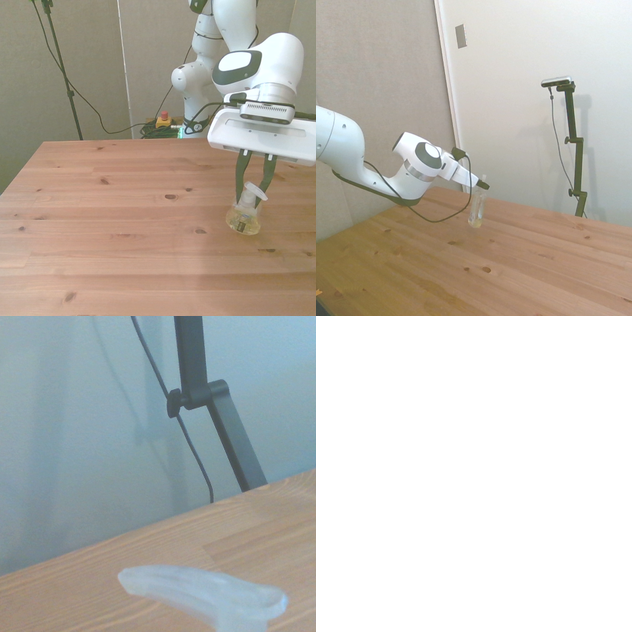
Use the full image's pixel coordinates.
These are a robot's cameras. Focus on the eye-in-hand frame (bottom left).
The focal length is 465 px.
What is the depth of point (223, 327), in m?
0.69
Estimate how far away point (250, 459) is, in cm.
52.5
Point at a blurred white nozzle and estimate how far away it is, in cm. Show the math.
Pixel: (204, 593)
Edge pixels: (118, 576), (277, 616)
Span in pixels = √((277 − 118)² + (616 − 576)²) = 164 px
Physical span ≈ 11.5 cm
Depth = focal length × physical span / span in pixels = 465 × 11.5 / 164 = 32.6 cm
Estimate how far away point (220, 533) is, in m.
0.39
